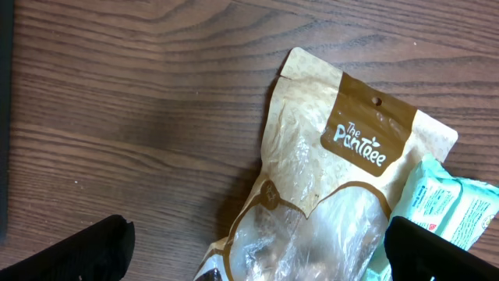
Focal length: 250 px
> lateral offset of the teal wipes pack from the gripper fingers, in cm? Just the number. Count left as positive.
-14.3
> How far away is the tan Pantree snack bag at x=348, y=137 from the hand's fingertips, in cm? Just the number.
11.9
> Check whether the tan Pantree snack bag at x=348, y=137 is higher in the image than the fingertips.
yes
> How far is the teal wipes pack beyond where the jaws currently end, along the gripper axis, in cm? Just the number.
7.2
